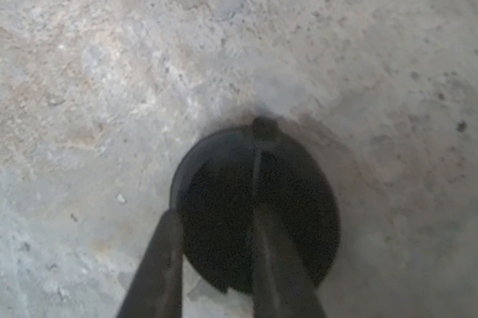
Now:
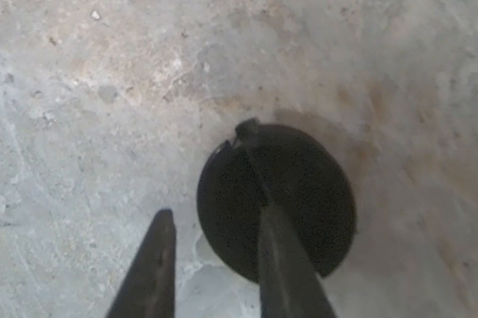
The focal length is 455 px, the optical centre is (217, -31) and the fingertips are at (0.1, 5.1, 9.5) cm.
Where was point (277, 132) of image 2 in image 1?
out of view
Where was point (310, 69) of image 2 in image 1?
[347, 293]
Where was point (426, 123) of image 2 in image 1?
out of view
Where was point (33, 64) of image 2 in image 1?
[51, 236]
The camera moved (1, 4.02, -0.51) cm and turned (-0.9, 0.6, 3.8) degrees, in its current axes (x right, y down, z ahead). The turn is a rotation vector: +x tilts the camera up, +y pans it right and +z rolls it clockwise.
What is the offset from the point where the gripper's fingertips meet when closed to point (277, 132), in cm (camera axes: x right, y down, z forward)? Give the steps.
In image 1: out of view, so can't triangulate
Estimated depth ~ 10.5 cm
Right of the camera ~ 1.4 cm
Down from the camera ~ 3.5 cm
From the fingertips = (right, down, depth) - fingertips = (1.4, 3.5, 10.5) - (0.1, 5.1, 9.5) = (1.3, -1.6, 1.0) cm
Is that point where the fingertips would close? no
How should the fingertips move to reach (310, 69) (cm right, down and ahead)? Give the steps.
In image 1: (347, 293)
Lens distortion: small
Corrected for the turn = (347, 293) rotated by (0.9, -0.6, -3.8) degrees = (361, 272)
Parallax in y = 272 - 69 = 203 px
Pixels from centre = 272 - (-31) = 303 px
Depth = (focal length * move down - pixels from centre * move ahead) / parallax = (455 * 4.02 - 303 * (-0.51)) / 203 = (1829.1 - (-154.53)) / 203 = 1983.63 / 203 = 9.8 cm
Right of the camera = (x - centre x) * depth / focal length = (310 - 217) * 9.8 / 455 = 2.0 cm
Down from the camera = (y - centre y) * depth / focal length = (69 - (-31)) * 9.8 / 455 = 2.2 cm
From the fingertips = (right, down, depth) - fingertips = (2.0, 2.2, 9.8) - (0.1, 5.1, 9.5) = (1.9, -2.9, 0.3) cm
Is that point where the fingertips would close? no
